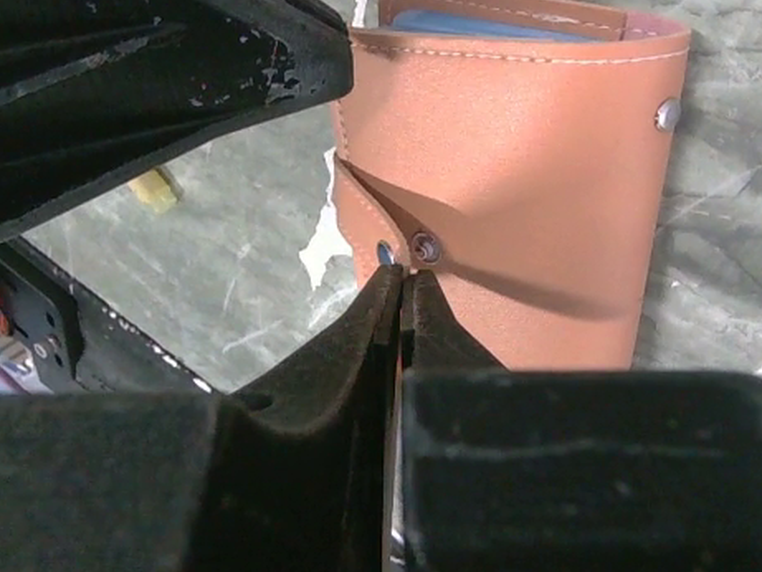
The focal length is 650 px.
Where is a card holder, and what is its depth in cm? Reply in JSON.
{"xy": [503, 159], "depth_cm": 12.9}
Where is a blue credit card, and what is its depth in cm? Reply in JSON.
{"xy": [417, 22], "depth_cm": 14.7}
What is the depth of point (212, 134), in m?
0.123
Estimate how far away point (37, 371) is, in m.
0.401
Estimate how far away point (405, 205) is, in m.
0.145
